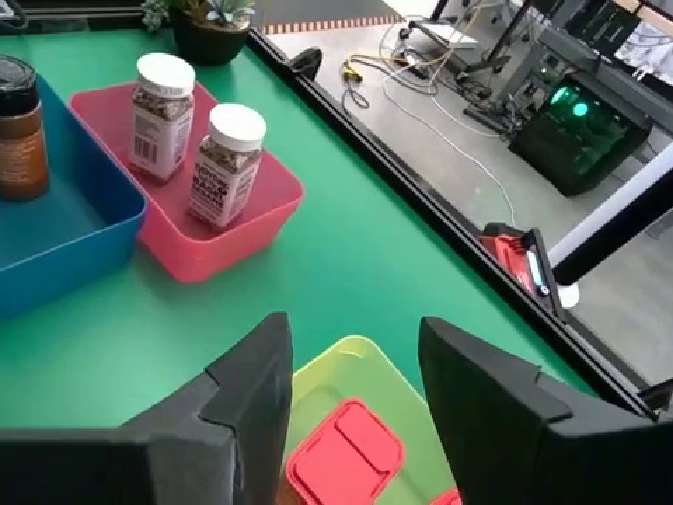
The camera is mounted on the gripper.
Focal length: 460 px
[INFO] sensor-to-pink box located at <342, 449> distance: 25 centimetres
[INFO] depth at the spot at pixel <571, 209>: 251 centimetres
[INFO] 3D dist the spot at pixel <571, 209> to the pink box located at <342, 449>: 261 centimetres
[INFO] nearest to cam (the spot at pixel <356, 79>|the spot at pixel <380, 292>): The spot at pixel <380, 292>
[INFO] the spot at pixel <87, 306> distance to camera: 33 centimetres
[INFO] viewer distance to the spot at pixel <107, 314>: 33 centimetres
